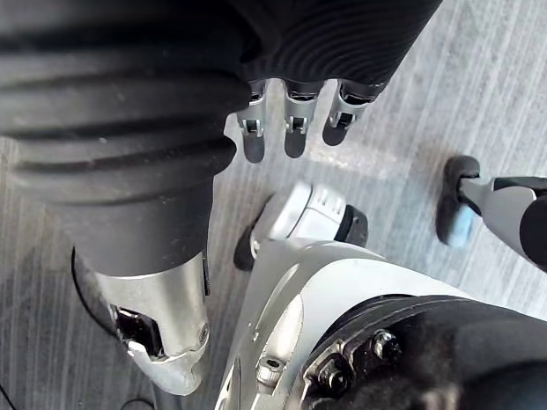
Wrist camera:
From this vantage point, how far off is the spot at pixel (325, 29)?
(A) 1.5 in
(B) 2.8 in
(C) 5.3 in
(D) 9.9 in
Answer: (B)
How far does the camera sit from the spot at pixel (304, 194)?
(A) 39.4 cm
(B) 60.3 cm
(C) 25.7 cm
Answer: (C)
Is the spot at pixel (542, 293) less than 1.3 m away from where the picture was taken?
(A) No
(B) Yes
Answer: (B)
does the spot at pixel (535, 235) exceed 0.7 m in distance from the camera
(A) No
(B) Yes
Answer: (A)
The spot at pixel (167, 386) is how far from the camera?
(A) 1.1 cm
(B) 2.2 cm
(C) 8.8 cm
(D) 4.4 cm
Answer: (C)
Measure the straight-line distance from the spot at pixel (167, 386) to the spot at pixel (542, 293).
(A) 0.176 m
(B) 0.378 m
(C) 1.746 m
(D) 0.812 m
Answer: (D)
